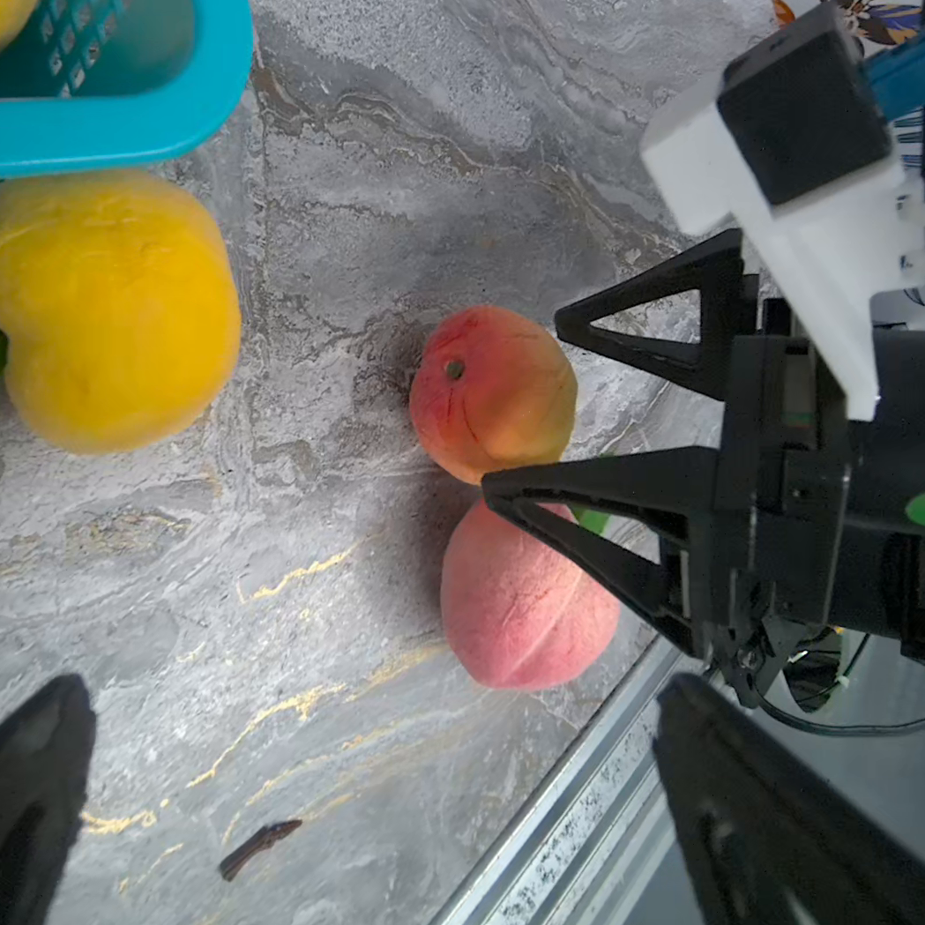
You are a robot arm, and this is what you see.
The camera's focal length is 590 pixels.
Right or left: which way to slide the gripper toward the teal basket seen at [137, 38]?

Hmm, left.

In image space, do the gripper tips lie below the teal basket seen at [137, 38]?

Yes.

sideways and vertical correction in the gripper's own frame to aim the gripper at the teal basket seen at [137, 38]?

Move 0.063 meters to the left and 0.092 meters up.

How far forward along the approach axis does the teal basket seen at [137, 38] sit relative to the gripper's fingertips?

0.112 meters.

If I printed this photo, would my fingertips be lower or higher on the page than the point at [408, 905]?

In the photo, the fingertips appear higher than the point at [408, 905].

